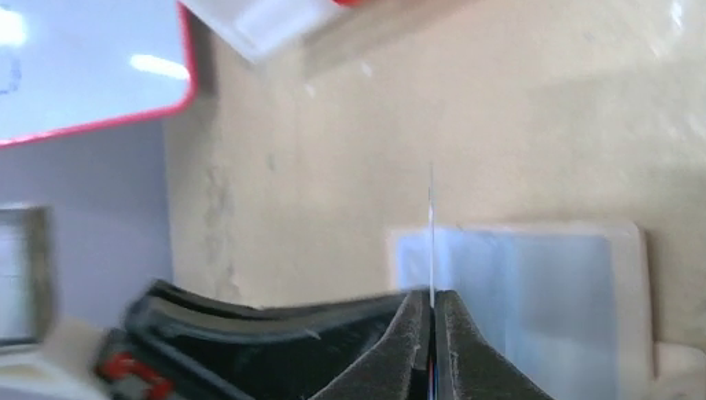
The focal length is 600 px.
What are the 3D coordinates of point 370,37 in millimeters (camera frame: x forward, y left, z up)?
(329, -11, 87)

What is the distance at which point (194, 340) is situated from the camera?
0.687ft

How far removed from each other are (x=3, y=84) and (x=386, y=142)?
44.5cm

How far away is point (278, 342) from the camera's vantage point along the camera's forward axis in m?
0.222

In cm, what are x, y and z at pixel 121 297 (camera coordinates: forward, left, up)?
(78.8, 28.6, -12.4)

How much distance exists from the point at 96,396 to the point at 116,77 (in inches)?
16.87

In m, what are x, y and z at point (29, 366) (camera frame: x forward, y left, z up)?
(0.194, 0.098, -0.051)

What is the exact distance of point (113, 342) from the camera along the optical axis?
0.680 ft

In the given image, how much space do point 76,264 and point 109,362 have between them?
0.617 meters

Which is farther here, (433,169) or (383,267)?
(383,267)

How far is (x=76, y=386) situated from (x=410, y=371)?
14.5cm

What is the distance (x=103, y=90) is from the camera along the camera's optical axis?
0.575 m

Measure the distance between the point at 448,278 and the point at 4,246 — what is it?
0.173 m

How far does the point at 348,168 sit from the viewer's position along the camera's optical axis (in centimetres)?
35.9

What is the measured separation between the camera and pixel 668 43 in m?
0.175

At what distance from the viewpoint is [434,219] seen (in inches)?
11.27

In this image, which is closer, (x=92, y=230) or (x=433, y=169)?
(x=433, y=169)

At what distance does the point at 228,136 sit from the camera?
54.3 centimetres

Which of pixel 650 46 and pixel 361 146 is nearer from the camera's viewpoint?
pixel 650 46

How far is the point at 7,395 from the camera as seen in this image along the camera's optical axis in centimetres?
73.3

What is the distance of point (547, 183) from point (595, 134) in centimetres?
2.9

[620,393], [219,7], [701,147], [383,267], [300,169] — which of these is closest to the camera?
[701,147]

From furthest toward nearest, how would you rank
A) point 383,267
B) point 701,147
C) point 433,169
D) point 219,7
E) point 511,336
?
point 219,7, point 383,267, point 433,169, point 511,336, point 701,147
